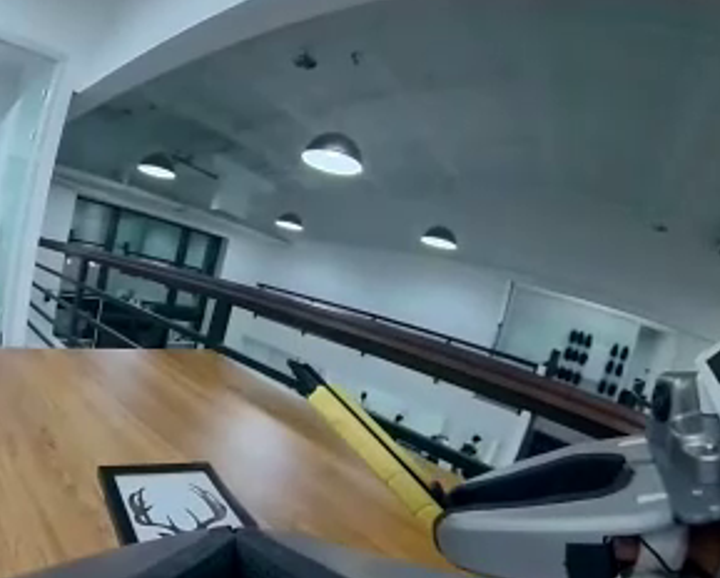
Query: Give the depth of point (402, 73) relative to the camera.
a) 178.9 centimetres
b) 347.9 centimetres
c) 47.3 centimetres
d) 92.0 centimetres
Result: b) 347.9 centimetres
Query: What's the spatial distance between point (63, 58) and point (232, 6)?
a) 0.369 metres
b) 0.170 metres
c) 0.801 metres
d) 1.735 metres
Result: d) 1.735 metres
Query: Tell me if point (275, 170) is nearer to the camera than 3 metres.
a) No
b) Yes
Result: a) No
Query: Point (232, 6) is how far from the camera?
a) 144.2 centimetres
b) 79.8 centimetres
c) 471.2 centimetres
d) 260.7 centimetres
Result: a) 144.2 centimetres
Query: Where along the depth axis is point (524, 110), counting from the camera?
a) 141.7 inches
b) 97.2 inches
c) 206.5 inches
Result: a) 141.7 inches
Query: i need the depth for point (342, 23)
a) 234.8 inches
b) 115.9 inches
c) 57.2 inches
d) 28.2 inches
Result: b) 115.9 inches
